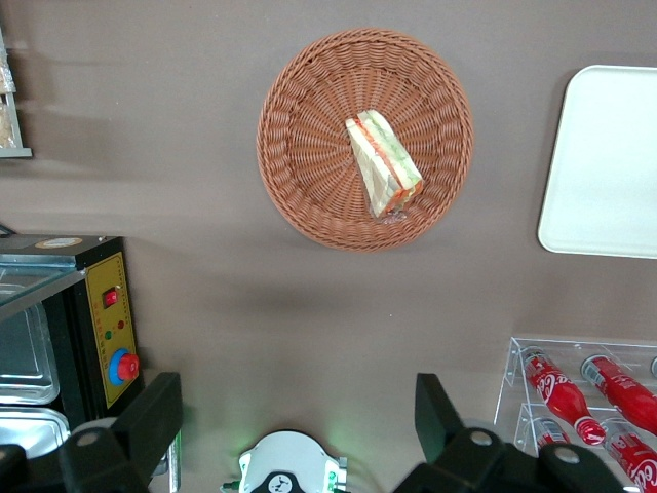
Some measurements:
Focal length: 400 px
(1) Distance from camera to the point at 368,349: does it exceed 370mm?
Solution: Yes
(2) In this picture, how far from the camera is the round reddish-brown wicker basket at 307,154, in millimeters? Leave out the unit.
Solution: 590
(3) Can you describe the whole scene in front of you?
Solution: A round woven basket holding a wrapped sandwich sits on a grey surface, with a pale rectangular tray to its right. At the lower left is a black machine with a yellow panel and a red knob, and at the lower right a clear rack holds red bottles with white lettering. Your dark gripper parts and a white robot part show along the bottom edge.
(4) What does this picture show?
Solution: It shows a grey surface with a wrapped sandwich in a round wicker basket, a pale tray, a clear rack of red bottles and a black and yellow machine, with dark gripper parts at the bottom edge.
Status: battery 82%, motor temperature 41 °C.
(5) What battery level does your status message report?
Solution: The battery level is 82%.
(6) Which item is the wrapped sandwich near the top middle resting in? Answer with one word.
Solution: Basket
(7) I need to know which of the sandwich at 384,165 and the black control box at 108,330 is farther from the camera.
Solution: black control box
